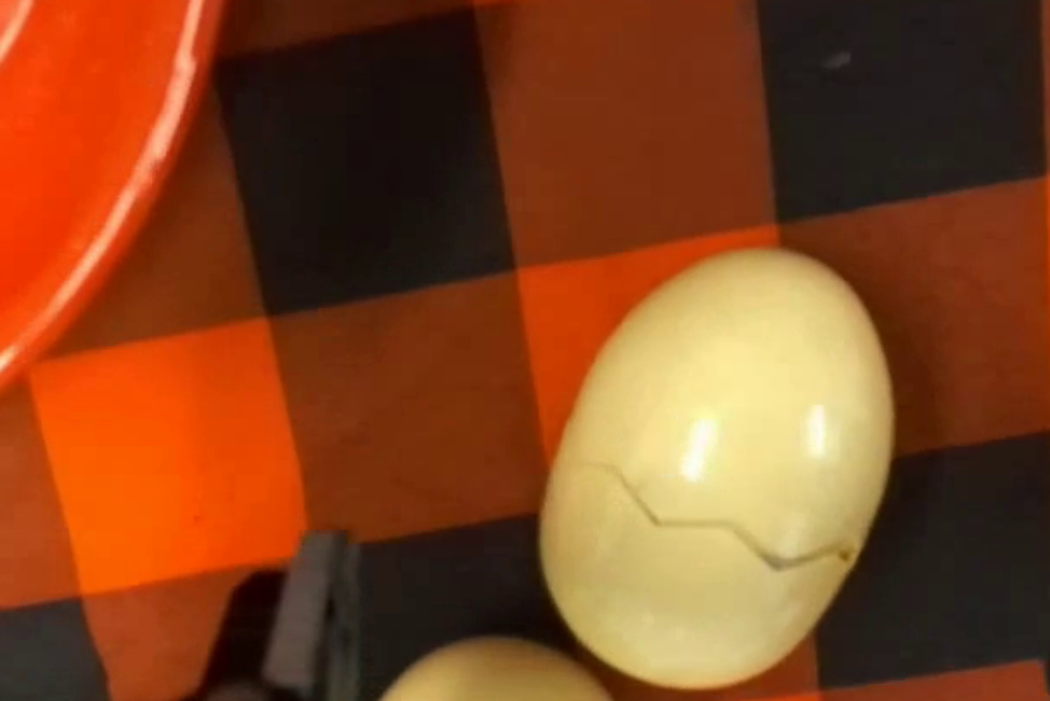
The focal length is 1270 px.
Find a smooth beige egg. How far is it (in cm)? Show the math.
Position in the image: (729, 435)
Endpoints: (638, 677), (805, 258)
Apparent size = √((805 - 638)² + (677 - 258)²) = 451 px
Physical size ≈ 6.0 cm
Distance from the camera = focal length × physical size / apparent size = 1270 × 6.0 / 451 = 16.9 cm
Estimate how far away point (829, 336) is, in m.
0.160
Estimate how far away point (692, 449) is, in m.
0.160
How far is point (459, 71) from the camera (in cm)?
18.7
